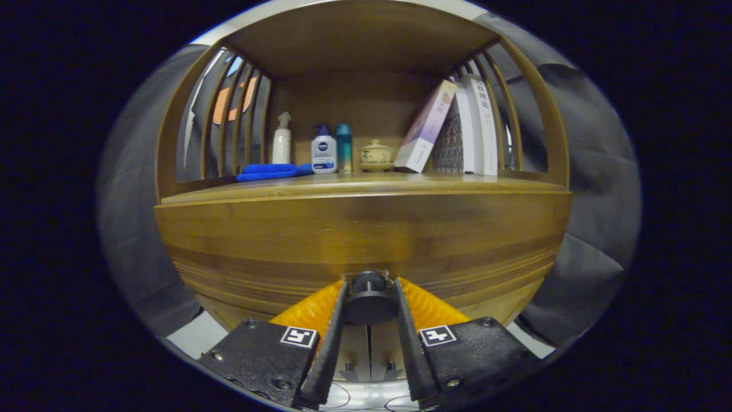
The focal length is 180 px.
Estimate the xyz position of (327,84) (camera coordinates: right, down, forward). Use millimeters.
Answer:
(-122, -400, 393)

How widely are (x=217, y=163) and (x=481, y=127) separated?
0.504 m

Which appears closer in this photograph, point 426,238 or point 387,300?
point 387,300

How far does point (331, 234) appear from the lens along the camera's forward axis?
12.6 centimetres

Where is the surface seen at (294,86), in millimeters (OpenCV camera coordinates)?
(-222, -407, 381)

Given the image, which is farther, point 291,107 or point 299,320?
point 291,107

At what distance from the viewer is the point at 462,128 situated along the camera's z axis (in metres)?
0.294

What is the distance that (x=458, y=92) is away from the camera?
0.274 meters

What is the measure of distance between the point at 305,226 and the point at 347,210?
33 millimetres

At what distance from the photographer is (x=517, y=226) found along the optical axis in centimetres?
13.5

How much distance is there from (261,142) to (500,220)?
0.525 meters

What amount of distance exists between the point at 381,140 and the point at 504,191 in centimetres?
38.1

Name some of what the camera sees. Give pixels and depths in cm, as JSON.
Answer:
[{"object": "small lidded ceramic cup", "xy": [376, 155], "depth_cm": 37.7}, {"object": "drawer knob", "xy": [369, 297], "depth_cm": 10.1}, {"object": "blue cloth", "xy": [271, 171], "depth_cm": 30.9}, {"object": "wooden cabinet", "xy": [366, 234], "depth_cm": 12.7}, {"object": "white pump bottle", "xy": [281, 138], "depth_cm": 38.2}, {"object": "lotion bottle", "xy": [324, 150], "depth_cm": 40.2}]

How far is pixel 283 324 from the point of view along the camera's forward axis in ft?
0.232

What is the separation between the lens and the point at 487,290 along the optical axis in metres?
0.154

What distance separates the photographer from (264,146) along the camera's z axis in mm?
407

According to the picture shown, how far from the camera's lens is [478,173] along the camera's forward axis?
308mm
